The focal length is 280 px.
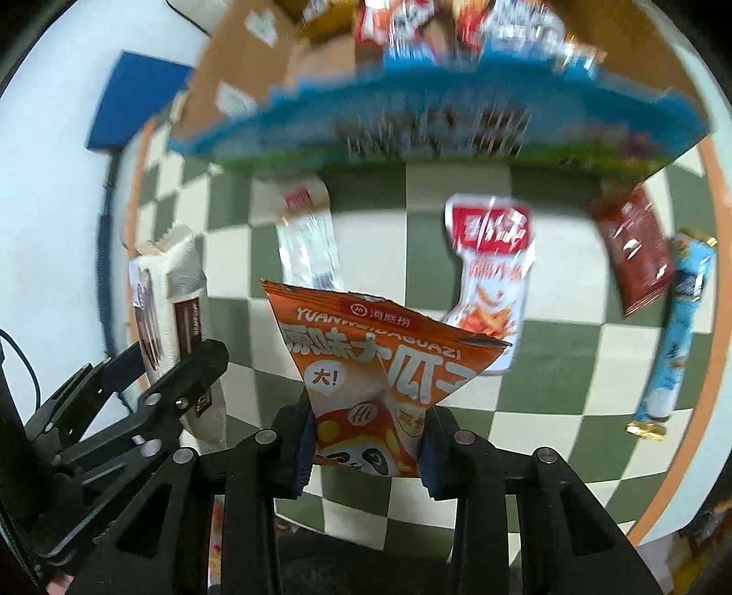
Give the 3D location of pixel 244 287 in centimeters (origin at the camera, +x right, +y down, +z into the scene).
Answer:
(-11.6, -2.2, 25.8)

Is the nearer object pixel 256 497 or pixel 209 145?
pixel 256 497

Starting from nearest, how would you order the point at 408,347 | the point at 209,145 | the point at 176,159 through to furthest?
1. the point at 408,347
2. the point at 209,145
3. the point at 176,159

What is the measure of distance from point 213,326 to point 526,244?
309 millimetres

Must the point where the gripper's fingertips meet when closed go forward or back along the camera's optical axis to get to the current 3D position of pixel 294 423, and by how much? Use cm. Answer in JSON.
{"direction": "back", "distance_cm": 4.5}

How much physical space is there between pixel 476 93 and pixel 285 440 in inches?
6.54

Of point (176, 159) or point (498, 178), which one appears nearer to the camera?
point (498, 178)

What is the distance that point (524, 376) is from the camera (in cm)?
17.3

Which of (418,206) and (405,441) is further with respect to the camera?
(418,206)

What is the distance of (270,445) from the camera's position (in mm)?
72

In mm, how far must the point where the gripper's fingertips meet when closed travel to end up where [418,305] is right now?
87

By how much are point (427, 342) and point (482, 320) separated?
0.385 ft

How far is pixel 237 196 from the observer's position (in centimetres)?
25.0

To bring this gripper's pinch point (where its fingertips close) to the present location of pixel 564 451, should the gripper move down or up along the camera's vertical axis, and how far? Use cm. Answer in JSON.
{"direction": "down", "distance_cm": 7.8}

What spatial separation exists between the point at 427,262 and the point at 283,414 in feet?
0.466

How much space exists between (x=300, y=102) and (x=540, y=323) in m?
0.201

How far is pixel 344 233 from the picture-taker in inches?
8.27

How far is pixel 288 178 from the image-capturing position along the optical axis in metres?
0.224

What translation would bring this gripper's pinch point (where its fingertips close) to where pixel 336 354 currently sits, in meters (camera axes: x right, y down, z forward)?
(-0.009, -0.023, -0.043)

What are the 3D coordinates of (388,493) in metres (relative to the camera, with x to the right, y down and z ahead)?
(0.024, 0.175, 0.228)

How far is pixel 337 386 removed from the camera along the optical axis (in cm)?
8.9

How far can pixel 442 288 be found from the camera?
0.620ft

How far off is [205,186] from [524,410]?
15.15 inches

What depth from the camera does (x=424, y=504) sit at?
215 millimetres

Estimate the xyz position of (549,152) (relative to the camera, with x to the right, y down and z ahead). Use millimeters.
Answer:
(124, -105, 136)

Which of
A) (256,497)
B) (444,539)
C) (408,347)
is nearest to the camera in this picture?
(256,497)

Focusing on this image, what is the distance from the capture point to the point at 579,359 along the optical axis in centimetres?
15.5
